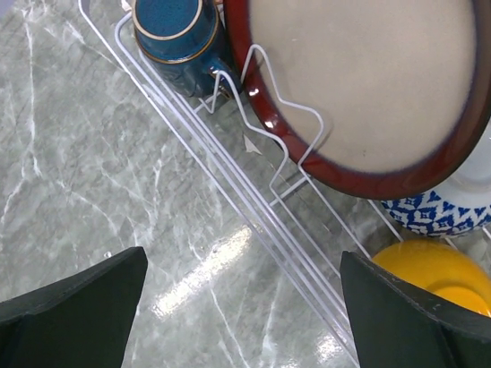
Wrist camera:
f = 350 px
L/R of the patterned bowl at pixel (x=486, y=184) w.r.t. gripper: right
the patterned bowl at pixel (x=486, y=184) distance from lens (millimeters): 243
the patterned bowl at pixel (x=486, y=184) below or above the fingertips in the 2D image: above
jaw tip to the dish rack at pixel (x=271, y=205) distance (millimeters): 186
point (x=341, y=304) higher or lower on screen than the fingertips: lower
